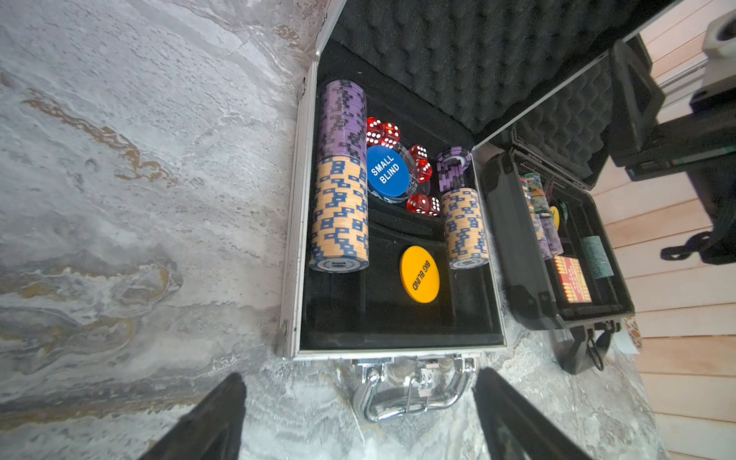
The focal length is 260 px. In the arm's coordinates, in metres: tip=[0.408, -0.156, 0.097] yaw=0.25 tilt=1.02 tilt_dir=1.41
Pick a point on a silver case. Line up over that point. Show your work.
Silver case: at (299, 199)
Going straight down, the gripper lands at: (289, 373)
Gap right in the image ≈ -0.013 m (measured parallel to the ground, though from here the point appears right of the landing spot)
Gap up in the image ≈ 0.097 m
Image right, in the arm's axes = (cos(yaw), sin(yaw)) = (cos(0.25), sin(0.25)) = (0.969, 0.247)
Image up, in the arm's axes = (-sin(yaw), cos(yaw)) = (-0.247, 0.969)
Move = gap right × image right + gap up × image up = -0.013 × (0.969, 0.247) + 0.097 × (-0.247, 0.969) = (-0.037, 0.091) m
Target = tip + move = (0.408, -0.156) + (-0.037, 0.091) = (0.371, -0.065) m
Length of the move = √((-0.037)² + 0.091²) = 0.098 m
Lined up before moving (within 0.02 m)? 0.098 ≥ 0.02, so no
